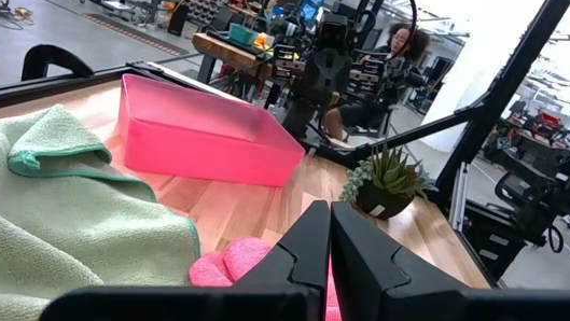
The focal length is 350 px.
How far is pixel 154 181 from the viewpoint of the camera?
0.440 metres

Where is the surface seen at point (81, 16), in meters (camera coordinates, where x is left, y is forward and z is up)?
(2.314, 4.059, 1.640)

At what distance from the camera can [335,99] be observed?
0.691 meters

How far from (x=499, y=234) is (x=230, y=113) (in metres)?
0.676

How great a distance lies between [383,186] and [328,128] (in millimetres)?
254

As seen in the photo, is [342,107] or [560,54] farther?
[560,54]

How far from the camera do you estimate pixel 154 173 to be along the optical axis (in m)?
0.455

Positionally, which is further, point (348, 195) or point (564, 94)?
point (564, 94)

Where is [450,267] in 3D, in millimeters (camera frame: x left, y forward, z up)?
(-259, 528, -167)

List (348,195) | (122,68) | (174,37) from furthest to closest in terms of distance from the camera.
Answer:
(174,37) > (122,68) > (348,195)

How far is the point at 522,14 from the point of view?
287.2cm

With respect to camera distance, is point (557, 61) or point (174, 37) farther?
point (174, 37)

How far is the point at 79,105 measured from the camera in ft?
1.794

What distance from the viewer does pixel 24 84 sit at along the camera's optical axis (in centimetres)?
51.5

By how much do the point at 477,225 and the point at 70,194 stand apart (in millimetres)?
803

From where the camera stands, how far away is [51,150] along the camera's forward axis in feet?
1.021

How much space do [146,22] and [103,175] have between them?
15.863 ft

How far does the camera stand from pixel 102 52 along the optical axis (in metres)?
3.256

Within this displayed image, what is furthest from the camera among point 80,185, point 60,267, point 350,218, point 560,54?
point 560,54

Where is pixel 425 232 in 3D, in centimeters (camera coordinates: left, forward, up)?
(-25.3, 61.4, -12.9)

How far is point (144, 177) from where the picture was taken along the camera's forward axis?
44.1 cm

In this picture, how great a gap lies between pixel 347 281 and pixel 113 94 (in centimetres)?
65.9

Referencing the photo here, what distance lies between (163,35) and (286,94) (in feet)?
13.988
